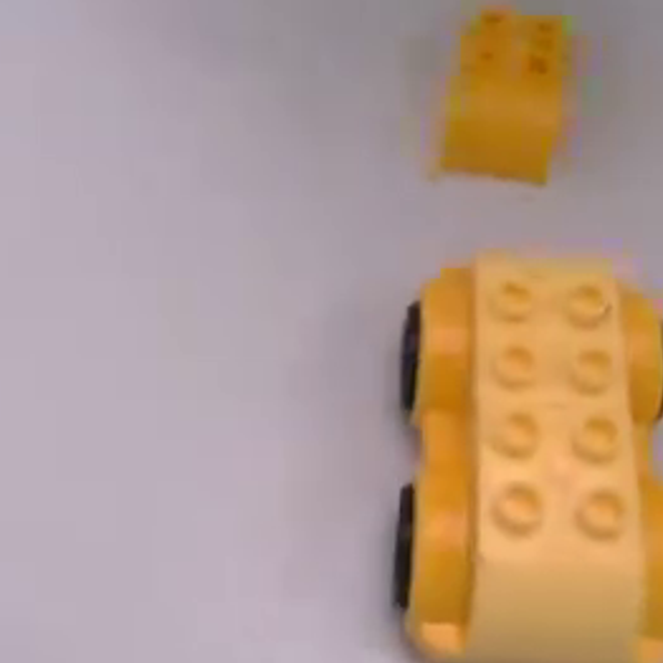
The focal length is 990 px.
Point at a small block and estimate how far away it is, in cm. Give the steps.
Location: (509, 99)
Opposite edges: (495, 179), (519, 13)
Size in pixels = √((519 − 495)² + (179 − 13)²) = 168 px
Physical size ≈ 5.0 cm
Distance = focal length × physical size ÷ size in pixels = 990 × 5.0 ÷ 168 = 29.5 cm
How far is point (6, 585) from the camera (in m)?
0.22
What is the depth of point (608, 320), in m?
0.21
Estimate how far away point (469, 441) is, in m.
0.21
